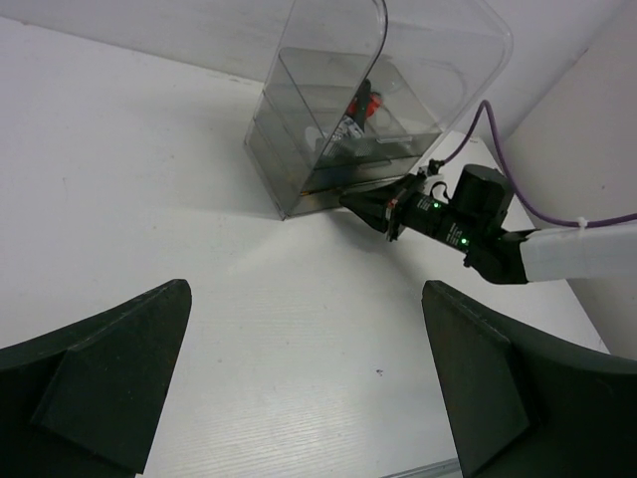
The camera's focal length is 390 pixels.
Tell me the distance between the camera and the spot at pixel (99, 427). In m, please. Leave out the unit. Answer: 0.09
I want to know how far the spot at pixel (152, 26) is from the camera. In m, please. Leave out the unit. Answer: 0.63
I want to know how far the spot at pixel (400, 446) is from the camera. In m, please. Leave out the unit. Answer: 0.45
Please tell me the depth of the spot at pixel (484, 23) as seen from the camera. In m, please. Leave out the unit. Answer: 0.60
